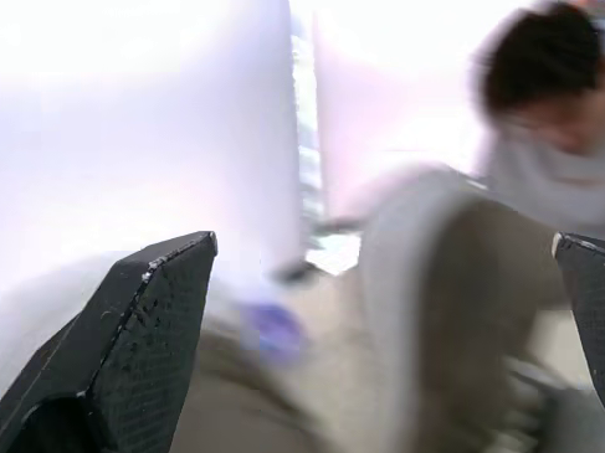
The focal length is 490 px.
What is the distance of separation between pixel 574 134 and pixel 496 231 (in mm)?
729

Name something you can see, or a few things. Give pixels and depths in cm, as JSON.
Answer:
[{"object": "person", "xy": [589, 123], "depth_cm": 80.4}]

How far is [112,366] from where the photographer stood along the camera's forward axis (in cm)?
6.5

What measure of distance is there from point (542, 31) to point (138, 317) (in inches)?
34.29

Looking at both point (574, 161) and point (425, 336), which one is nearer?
point (425, 336)

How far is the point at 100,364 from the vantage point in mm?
63

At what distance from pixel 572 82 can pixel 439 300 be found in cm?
69.8

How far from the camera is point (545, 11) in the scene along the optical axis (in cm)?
77.3

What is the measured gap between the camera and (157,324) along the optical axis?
3.07 inches

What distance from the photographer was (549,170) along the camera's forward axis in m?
0.934

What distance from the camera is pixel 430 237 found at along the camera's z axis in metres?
0.235

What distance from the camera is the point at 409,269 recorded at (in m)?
0.243

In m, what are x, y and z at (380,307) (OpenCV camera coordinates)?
(0.042, 0.043, 0.261)

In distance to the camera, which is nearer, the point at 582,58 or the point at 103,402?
the point at 103,402

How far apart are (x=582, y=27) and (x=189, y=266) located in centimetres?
87.7

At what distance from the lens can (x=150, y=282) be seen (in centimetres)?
7.7

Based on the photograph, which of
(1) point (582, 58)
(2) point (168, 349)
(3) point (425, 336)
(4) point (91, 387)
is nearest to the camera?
(4) point (91, 387)

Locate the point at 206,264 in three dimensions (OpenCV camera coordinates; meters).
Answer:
(-0.019, 0.008, 0.100)
